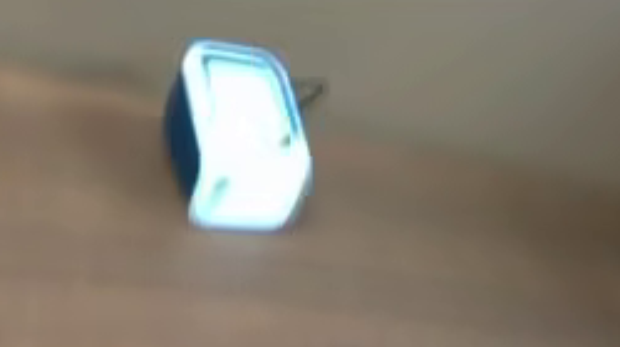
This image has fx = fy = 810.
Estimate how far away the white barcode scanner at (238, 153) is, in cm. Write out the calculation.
Actual size ≈ 14.2 cm
Endpoints: (238, 45), (238, 229)
Size in pixels = 229 - 45 = 184 px
Depth = focal length * actual size / size in pixels = 810 * 14.2 / 184 = 62.5 cm
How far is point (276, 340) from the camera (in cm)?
53.3
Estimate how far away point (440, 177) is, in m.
0.786
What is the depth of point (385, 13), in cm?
72.6
